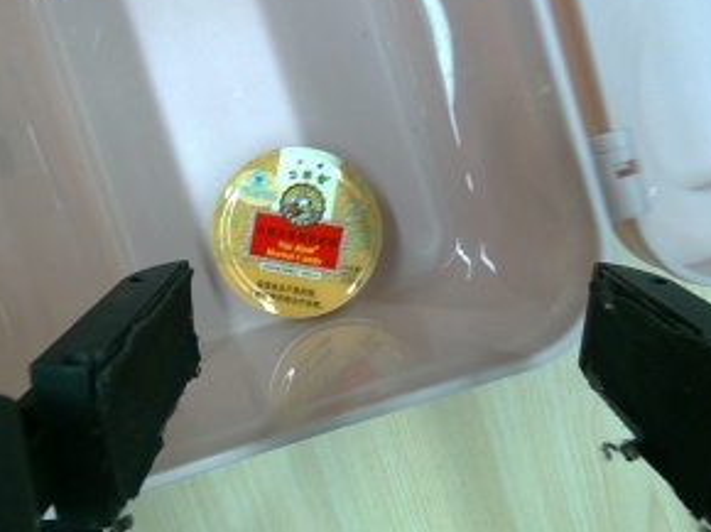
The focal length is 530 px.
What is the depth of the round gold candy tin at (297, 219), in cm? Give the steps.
True size ~ 6.9 cm
Edges: (297, 148), (297, 317)
Apparent size = 317 - 148 = 169 px
Depth = focal length * true size / apparent size = 530 * 6.9 / 169 = 21.6 cm
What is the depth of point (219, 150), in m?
0.238
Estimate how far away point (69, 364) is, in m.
0.061
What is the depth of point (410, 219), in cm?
24.2
